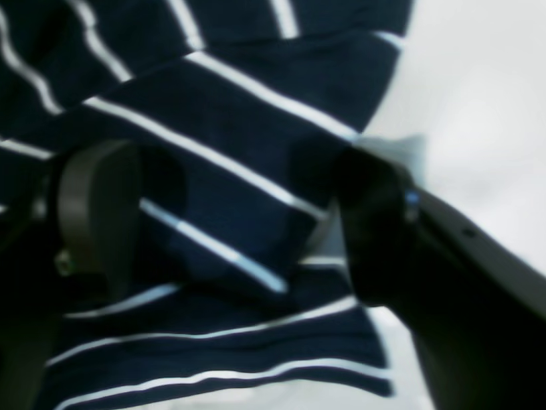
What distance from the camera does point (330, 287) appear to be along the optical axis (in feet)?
0.36

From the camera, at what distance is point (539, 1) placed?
0.306ft

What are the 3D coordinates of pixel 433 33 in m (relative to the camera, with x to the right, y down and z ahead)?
(0.040, -0.043, 0.097)

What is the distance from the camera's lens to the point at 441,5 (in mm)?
95

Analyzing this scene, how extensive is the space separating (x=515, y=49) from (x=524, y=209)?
0.04 metres

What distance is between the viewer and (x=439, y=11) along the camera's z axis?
9.5 cm

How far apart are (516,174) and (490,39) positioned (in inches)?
1.45

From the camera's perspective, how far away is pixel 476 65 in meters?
0.10

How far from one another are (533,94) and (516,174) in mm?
21

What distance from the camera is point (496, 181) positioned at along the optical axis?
0.11 meters

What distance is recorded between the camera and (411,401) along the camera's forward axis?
4.74 inches

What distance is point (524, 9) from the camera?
0.308 ft

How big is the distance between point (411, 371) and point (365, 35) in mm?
95

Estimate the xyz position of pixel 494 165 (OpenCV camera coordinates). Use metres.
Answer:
(0.060, -0.011, 0.108)

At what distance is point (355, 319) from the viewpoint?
111 millimetres

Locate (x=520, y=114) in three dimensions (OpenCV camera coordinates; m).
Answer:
(0.064, -0.024, 0.102)
